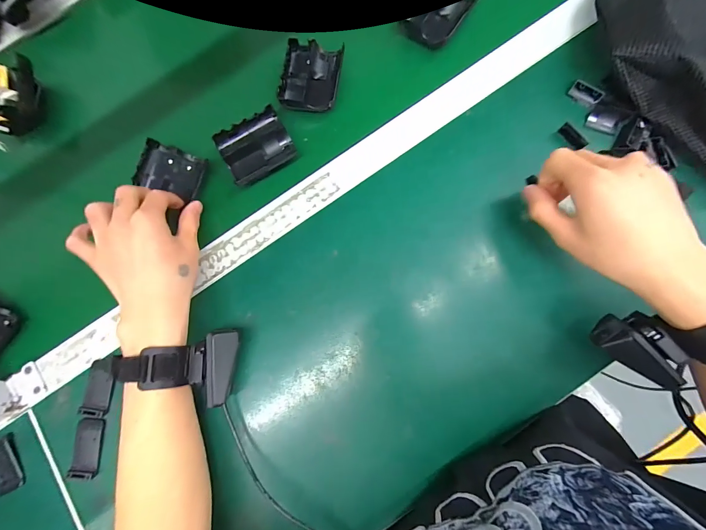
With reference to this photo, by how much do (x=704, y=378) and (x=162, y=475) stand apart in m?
0.440

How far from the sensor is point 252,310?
0.343 meters

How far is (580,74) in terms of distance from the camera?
355mm

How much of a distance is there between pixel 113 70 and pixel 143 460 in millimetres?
720

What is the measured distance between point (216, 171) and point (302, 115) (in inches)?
5.06

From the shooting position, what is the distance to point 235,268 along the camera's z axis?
35.1 centimetres

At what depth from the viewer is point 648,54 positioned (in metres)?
0.296

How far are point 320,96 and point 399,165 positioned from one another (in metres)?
0.127

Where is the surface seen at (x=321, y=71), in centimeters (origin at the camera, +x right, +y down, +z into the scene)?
(-3.7, -22.6, 36.9)

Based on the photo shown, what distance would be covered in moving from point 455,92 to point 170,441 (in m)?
0.458

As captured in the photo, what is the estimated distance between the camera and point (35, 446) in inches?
12.89

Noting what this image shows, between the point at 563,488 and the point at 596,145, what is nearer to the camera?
the point at 563,488

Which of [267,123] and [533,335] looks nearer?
[533,335]

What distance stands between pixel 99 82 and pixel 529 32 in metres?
0.733

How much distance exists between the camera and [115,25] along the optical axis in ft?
1.972

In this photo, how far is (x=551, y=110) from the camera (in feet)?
1.167

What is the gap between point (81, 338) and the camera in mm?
353

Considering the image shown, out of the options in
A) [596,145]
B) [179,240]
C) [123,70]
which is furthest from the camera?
[123,70]

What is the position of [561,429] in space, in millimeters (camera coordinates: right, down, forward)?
(186, 146, 281)

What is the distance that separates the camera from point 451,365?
1.136ft

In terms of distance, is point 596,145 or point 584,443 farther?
point 596,145

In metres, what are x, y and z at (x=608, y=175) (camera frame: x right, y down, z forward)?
(0.187, -0.066, 0.231)

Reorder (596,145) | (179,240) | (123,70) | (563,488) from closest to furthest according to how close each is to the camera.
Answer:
1. (563,488)
2. (179,240)
3. (596,145)
4. (123,70)
